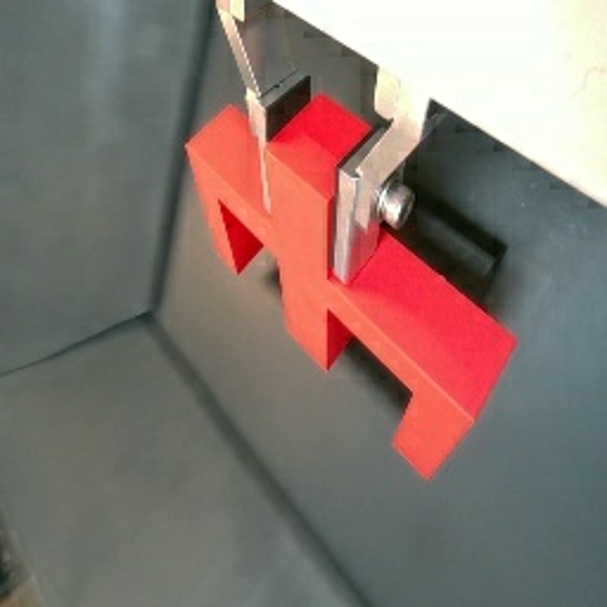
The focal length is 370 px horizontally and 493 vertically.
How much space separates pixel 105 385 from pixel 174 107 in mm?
231

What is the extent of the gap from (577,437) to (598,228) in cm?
8.3

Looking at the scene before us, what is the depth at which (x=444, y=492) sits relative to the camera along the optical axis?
0.245 metres

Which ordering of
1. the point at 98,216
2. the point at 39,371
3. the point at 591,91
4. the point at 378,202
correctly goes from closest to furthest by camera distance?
the point at 591,91 < the point at 378,202 < the point at 98,216 < the point at 39,371

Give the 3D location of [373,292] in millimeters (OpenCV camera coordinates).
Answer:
(28, -3, 137)

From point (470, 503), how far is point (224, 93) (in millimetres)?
295

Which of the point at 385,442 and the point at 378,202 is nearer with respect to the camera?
the point at 378,202

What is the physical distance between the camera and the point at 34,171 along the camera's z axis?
33.5cm

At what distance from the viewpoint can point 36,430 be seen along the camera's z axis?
0.390 metres

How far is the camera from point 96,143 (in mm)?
330

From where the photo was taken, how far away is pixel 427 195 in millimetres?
219

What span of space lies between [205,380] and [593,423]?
312 millimetres

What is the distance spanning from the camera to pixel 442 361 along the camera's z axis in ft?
0.417

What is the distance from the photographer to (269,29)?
122 mm

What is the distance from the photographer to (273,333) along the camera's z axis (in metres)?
0.314

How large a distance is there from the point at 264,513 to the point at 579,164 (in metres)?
0.317

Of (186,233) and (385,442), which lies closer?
(385,442)

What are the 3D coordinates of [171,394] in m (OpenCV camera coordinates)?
(-0.129, 0.071, 0.380)

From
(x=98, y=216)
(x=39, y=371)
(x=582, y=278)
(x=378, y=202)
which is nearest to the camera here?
(x=378, y=202)

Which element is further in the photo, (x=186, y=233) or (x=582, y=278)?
(x=186, y=233)

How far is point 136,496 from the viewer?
0.349 m

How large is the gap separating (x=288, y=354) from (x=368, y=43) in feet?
0.785

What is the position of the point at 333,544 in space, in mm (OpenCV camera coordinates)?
(30, 152, 309)
